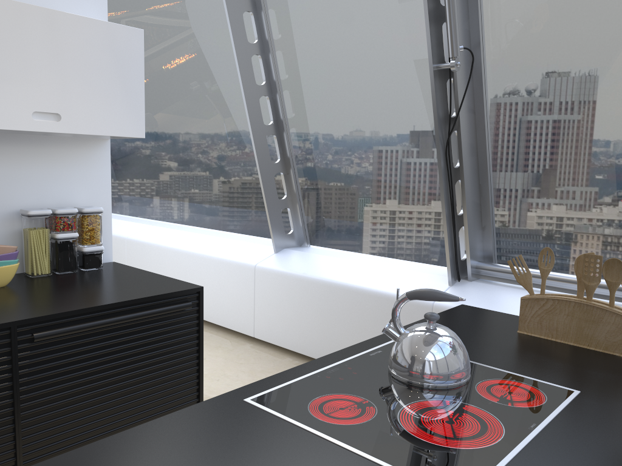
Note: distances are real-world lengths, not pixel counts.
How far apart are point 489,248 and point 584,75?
1124mm

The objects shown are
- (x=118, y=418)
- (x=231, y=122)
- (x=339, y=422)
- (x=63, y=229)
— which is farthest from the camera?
(x=231, y=122)

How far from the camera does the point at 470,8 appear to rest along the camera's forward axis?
9.47 feet

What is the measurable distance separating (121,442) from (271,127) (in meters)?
3.27

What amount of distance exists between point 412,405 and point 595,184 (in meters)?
2.09

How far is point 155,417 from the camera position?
7.57 feet

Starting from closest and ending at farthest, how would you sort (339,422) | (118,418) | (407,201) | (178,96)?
(339,422), (118,418), (407,201), (178,96)

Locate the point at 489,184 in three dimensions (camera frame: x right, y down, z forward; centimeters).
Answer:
(106, -29, 319)

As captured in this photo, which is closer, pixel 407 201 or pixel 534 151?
pixel 534 151

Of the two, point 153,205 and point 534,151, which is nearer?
point 534,151

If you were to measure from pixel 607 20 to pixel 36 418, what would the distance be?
2954 millimetres

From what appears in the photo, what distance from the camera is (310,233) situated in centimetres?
440

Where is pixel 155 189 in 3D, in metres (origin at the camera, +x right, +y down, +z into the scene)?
(-1.67, -0.47, 5.77)

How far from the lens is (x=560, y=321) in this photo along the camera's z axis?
177cm

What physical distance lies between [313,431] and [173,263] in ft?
13.1

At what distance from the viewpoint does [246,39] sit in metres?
3.84

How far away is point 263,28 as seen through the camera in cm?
391

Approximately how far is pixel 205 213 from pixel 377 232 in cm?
207

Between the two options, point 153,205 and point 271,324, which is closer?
point 271,324

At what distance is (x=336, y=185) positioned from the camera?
158 inches

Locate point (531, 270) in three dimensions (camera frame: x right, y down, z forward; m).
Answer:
(1.26, 0.22, 3.09)

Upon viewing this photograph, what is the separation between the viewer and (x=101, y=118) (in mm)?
2474

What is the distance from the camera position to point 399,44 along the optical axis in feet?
10.7
